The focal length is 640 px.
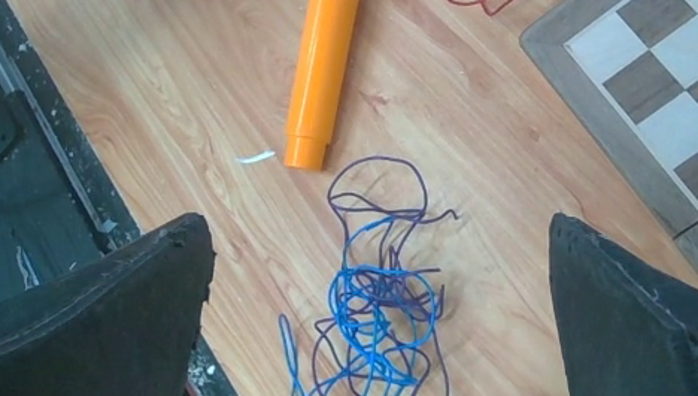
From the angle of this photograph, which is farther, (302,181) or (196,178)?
(196,178)

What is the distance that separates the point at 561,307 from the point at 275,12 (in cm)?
40.3

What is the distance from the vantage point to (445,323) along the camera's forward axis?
387 mm

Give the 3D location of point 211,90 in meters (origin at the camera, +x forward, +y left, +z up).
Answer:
(0.502, 0.106, 0.084)

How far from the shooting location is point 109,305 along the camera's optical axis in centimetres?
10.3

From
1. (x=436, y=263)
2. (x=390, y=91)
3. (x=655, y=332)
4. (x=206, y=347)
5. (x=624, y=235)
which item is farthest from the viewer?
(x=206, y=347)

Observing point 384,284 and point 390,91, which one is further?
point 390,91

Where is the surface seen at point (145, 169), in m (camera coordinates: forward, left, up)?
(0.520, 0.160, 0.023)

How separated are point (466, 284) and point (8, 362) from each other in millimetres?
327

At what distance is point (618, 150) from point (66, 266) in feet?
1.42

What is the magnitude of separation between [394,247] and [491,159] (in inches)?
3.26

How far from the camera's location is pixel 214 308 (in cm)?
46.7

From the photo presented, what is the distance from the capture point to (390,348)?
366 mm

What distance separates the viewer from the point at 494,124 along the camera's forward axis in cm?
39.1

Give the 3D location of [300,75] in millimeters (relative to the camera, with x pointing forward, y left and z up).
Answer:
(436, 32, 84)

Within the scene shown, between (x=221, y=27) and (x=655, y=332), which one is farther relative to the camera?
(x=221, y=27)

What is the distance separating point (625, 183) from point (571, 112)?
0.171 ft

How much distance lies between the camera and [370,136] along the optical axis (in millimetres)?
430

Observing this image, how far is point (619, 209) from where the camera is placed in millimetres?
349

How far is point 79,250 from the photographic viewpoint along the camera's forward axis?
53.7 cm

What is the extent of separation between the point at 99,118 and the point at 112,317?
49.1 centimetres

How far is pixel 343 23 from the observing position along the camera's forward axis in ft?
1.41

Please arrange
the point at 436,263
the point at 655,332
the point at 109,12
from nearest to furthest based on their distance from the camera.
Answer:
the point at 655,332, the point at 436,263, the point at 109,12
